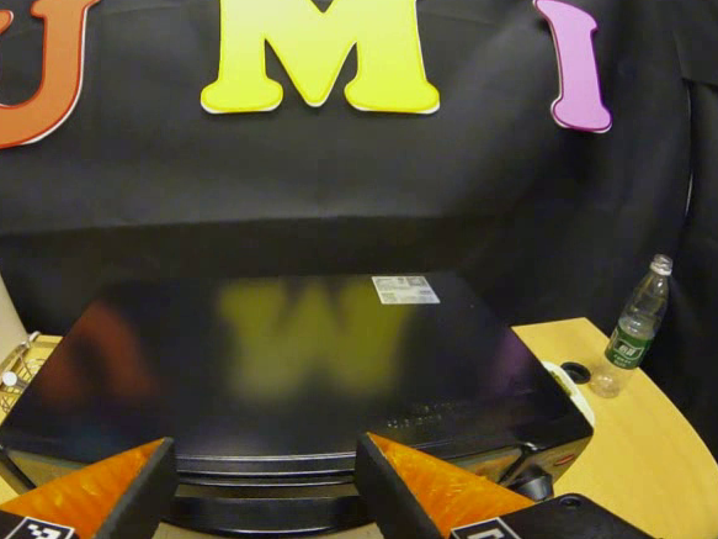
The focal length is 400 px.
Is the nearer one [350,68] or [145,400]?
[145,400]

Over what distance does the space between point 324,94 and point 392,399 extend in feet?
1.42

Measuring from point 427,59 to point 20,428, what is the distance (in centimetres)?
61.4

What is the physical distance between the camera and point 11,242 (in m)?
0.40

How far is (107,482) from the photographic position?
0.09 meters

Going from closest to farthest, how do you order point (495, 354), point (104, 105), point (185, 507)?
point (185, 507), point (495, 354), point (104, 105)

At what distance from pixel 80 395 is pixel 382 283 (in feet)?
0.72

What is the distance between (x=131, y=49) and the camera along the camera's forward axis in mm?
377

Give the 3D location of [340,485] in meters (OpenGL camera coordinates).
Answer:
(-0.003, -0.099, -0.138)

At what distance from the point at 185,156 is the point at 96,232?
0.17m

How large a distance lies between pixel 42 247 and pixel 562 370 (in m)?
0.73

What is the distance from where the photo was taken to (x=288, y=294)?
0.27m

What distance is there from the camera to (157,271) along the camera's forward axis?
473 mm

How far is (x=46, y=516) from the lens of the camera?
0.185 ft

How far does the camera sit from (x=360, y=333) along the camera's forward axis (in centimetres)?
23.2

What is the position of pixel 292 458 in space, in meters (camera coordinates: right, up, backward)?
(-0.023, -0.087, -0.142)

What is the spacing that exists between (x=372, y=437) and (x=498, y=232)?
51.6 cm

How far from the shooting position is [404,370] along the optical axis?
0.20 meters

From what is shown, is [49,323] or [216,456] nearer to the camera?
[216,456]

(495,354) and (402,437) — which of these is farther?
(495,354)

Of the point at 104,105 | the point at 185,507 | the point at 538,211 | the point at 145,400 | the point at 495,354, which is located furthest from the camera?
the point at 538,211

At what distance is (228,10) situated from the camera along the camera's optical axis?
0.40 metres

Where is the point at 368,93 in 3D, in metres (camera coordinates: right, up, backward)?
(0.024, 0.263, -0.476)
